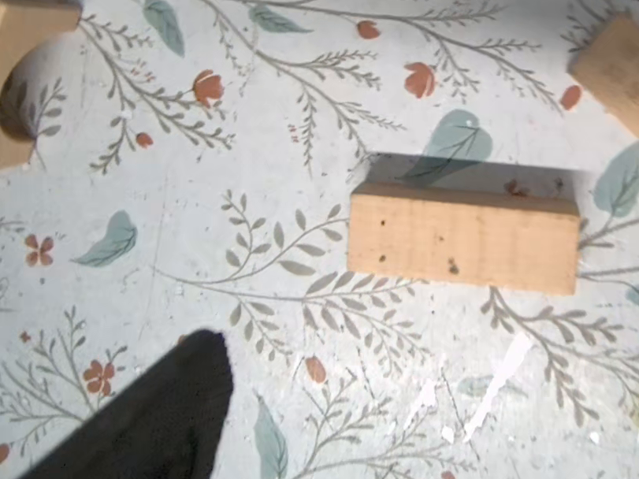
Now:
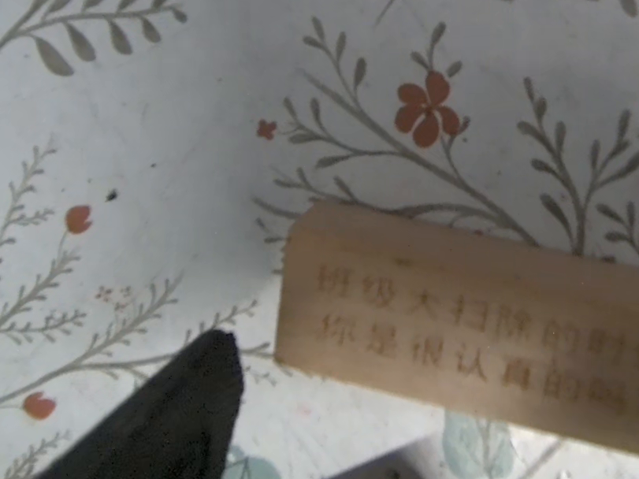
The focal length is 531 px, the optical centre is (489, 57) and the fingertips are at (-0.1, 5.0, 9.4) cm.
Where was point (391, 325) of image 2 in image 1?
out of view
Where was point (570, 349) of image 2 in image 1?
out of view
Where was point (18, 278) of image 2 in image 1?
out of view
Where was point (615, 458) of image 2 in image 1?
out of view
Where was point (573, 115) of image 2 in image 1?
out of view
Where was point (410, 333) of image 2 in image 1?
out of view
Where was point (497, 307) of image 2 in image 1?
out of view
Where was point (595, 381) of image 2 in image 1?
out of view
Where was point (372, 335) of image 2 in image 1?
[631, 86]
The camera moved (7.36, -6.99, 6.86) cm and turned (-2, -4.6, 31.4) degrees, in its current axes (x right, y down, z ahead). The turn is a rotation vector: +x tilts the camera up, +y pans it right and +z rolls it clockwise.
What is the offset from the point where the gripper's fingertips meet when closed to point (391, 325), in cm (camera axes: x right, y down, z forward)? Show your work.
Match in image 1: out of view, so can't triangulate
Depth ≈ 9.2 cm
Right of the camera ≈ -1.7 cm
Down from the camera ≈ 4.4 cm
From the fingertips = (right, down, depth) − fingertips = (-1.7, 4.4, 9.2) − (-0.1, 5.0, 9.4) = (-1.6, -0.6, -0.2) cm
Between the fingers? yes
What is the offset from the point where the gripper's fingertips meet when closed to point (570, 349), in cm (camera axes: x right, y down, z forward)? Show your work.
Match in image 1: out of view, so can't triangulate
Depth ≈ 8.9 cm
Right of the camera ≈ 1.4 cm
Down from the camera ≈ 4.6 cm
From the fingertips = (right, down, depth) − fingertips = (1.4, 4.6, 8.9) − (-0.1, 5.0, 9.4) = (1.5, -0.4, -0.5) cm
Between the fingers? yes
